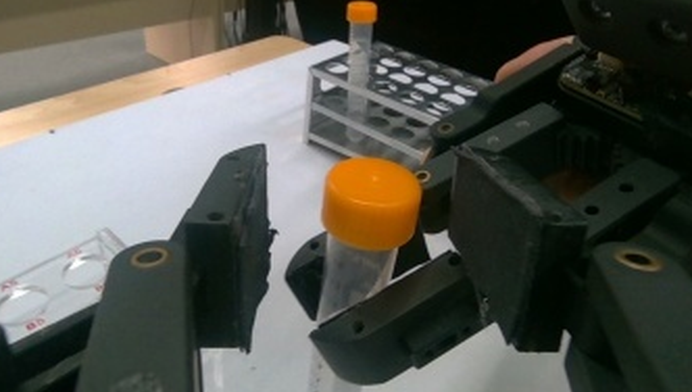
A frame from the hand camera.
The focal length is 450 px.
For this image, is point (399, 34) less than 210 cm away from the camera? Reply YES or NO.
YES.

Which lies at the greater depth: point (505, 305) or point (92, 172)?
point (92, 172)

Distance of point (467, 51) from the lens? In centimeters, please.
113.7

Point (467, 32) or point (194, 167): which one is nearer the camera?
point (194, 167)

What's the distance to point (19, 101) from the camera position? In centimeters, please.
166.0

